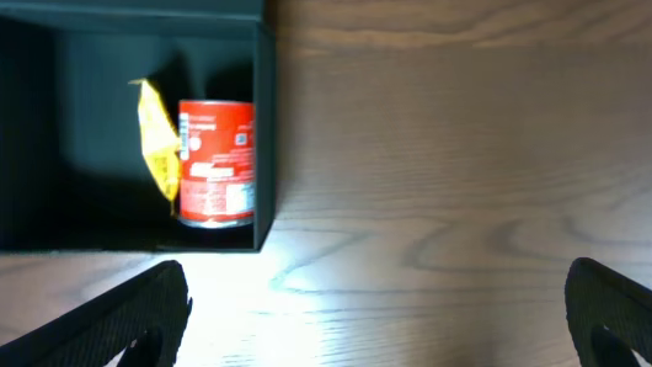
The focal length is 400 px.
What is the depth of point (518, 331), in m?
0.43
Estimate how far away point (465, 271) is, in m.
0.42
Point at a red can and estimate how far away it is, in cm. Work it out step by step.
Location: (217, 121)
Edges: (217, 101), (217, 227)
Size in the image = 227 - 101 = 126 px
Physical size ≈ 10.0 cm
Depth = focal length * physical size / size in the image = 400 * 10.0 / 126 = 31.7 cm
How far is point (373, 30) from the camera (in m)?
0.38
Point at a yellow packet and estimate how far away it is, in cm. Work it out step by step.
Location: (159, 133)
Edges: (150, 84), (170, 200)
Size in the image = sqrt((170 - 150)^2 + (200 - 84)^2) = 118 px
Physical size ≈ 9.8 cm
Depth = focal length * physical size / size in the image = 400 * 9.8 / 118 = 33.2 cm
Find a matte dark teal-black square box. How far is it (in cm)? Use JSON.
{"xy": [121, 3], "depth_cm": 28.5}
